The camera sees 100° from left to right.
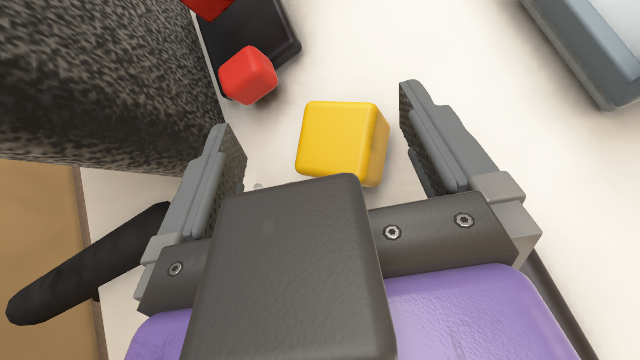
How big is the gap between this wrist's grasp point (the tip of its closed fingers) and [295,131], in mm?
83

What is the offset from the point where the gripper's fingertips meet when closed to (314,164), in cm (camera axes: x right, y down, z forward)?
(-0.1, 2.3, 1.3)

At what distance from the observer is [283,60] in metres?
0.236

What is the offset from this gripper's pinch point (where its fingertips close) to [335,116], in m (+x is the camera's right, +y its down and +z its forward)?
(0.012, -0.007, 0.010)

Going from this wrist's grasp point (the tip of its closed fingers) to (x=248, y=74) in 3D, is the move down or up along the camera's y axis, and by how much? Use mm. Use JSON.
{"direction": "up", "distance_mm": 46}

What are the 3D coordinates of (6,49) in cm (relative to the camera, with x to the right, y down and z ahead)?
(-15.6, -6.5, 13.3)

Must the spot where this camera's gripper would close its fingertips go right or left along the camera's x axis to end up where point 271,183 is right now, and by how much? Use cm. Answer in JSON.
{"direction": "left", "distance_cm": 4.1}

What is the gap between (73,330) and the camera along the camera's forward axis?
4.886ft

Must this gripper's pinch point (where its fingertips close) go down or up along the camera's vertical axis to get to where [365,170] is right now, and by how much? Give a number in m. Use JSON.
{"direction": "down", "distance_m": 0.027}

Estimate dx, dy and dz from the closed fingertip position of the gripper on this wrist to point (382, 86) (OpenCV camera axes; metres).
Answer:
(0.050, -0.039, 0.050)

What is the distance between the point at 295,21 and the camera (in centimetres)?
24.5

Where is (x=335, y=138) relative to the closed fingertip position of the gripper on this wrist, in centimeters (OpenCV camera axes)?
(1.2, 0.7, 0.8)

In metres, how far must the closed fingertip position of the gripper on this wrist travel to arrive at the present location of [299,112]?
0.086

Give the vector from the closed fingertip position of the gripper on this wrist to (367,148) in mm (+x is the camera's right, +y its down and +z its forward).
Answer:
(30, 14, 2)

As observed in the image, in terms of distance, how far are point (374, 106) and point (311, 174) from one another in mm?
56

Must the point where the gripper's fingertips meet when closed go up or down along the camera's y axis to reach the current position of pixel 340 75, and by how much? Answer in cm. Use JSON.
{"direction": "up", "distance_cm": 5.4}

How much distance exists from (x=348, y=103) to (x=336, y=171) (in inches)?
1.66

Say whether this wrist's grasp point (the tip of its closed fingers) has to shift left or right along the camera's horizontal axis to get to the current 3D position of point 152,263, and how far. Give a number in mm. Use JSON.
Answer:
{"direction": "left", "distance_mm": 55}

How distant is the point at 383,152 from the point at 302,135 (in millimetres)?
58

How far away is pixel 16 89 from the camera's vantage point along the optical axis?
0.133 metres
